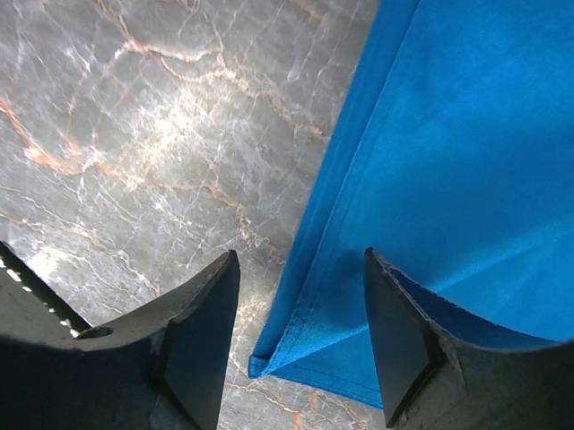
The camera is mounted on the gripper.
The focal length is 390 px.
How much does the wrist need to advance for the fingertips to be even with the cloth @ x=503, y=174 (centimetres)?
I'd say 3.1cm.
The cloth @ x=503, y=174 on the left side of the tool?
no
